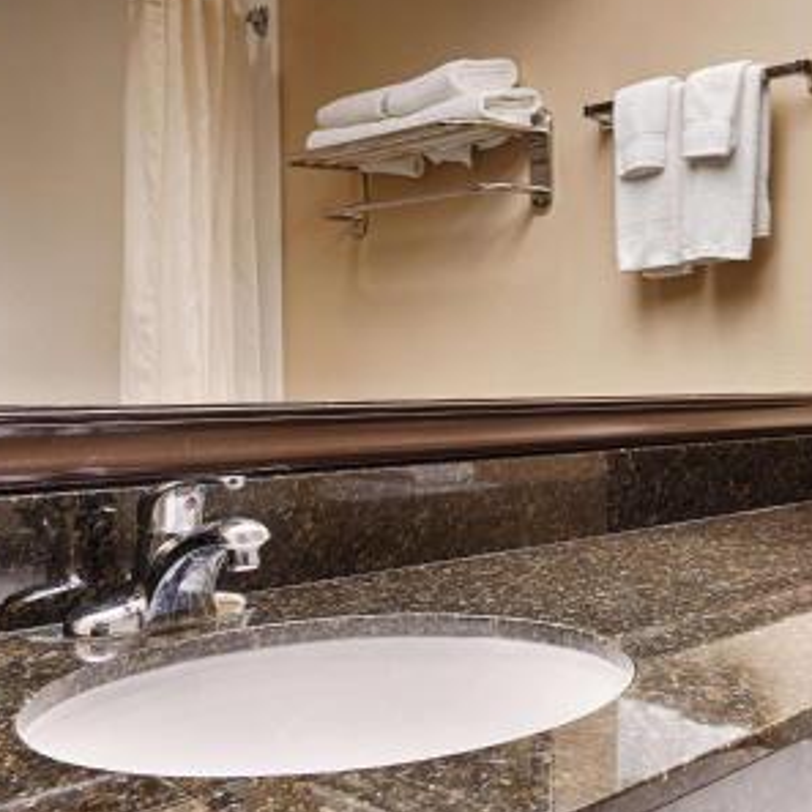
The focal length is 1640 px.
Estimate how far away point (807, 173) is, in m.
1.981
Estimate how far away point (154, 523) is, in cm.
123.4
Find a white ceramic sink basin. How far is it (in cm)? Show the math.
Position in the image: (323, 698)
Opposite edges: (17, 725), (630, 665)
Size in pixels = √((630 - 17)² + (725 - 665)²) = 616 px
Physical size ≈ 46.2 cm
Distance from the camera = focal length · physical size / size in pixels = 1640 · 46.2 / 616 = 123.0 cm
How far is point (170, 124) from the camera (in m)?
1.298
